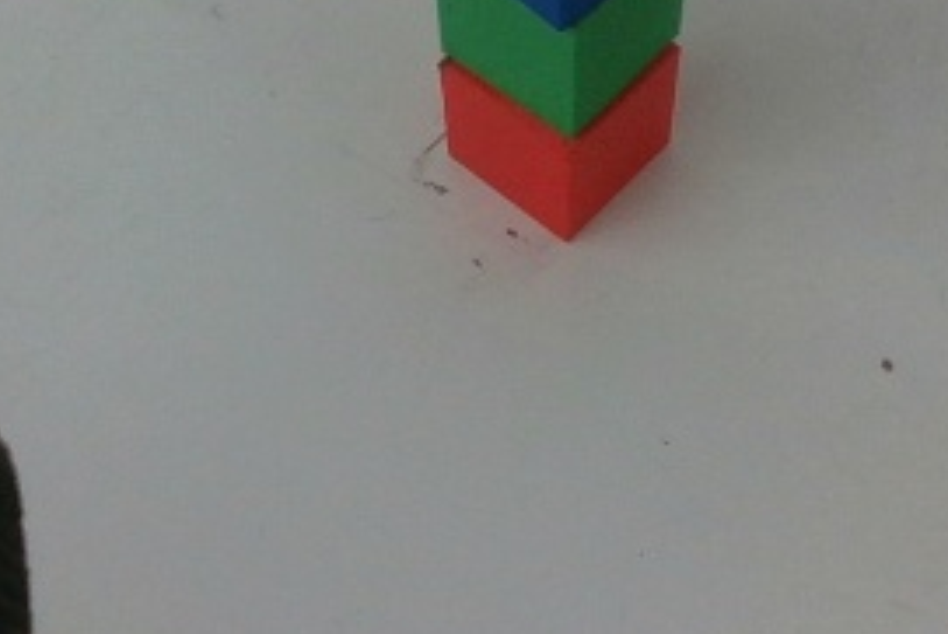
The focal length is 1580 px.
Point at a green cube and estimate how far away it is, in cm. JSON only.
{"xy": [564, 71], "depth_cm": 41.3}
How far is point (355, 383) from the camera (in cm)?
46.1
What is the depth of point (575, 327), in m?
0.468
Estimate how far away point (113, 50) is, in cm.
53.5
